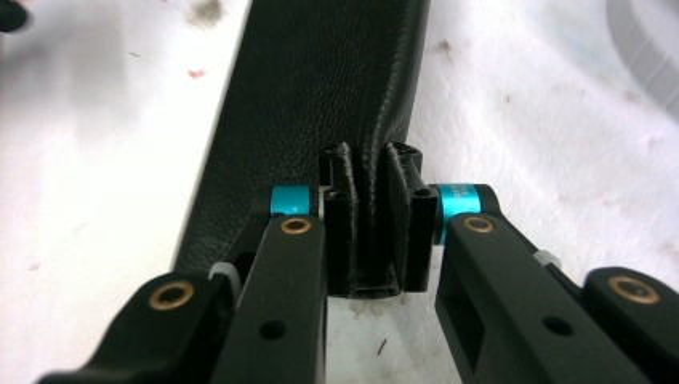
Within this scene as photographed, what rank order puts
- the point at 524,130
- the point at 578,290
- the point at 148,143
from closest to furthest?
the point at 578,290, the point at 524,130, the point at 148,143

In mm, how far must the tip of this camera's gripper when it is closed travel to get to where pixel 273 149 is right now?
46

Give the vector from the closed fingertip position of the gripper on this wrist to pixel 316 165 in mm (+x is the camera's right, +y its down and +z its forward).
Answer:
(-17, -16, 11)

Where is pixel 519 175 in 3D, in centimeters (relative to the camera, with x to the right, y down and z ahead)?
(6.6, -0.6, 12.6)

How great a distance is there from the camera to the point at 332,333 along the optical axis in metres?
0.120

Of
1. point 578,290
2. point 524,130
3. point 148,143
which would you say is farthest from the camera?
point 148,143

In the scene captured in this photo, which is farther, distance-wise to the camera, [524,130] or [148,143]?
[148,143]

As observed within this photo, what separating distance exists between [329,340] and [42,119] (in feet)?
0.784

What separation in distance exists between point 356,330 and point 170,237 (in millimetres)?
94

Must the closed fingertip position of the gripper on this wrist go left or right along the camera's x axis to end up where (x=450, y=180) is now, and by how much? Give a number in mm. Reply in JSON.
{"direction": "right", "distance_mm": 34}

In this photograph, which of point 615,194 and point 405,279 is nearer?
point 405,279

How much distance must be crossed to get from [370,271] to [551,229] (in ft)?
0.212

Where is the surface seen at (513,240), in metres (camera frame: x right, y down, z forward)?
(0.035, 0.010, 0.071)

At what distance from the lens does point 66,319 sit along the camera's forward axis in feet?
0.501

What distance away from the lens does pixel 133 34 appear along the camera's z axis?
0.240m

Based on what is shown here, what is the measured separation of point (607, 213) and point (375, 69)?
0.307 feet

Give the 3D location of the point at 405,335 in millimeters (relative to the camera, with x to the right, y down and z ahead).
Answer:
(22, 47, 114)

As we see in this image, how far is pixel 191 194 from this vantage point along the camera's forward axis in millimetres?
164

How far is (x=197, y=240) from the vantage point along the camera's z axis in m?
0.124

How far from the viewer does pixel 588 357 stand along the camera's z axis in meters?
0.045

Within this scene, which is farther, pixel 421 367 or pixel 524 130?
pixel 524 130

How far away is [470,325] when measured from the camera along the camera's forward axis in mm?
71

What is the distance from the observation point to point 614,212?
0.113 m

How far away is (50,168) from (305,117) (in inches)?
6.63

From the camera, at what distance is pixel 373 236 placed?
3.91 inches

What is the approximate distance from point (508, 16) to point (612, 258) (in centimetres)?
11.4

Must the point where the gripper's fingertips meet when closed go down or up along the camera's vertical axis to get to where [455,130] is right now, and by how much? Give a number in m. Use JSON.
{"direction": "up", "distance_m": 0.031}
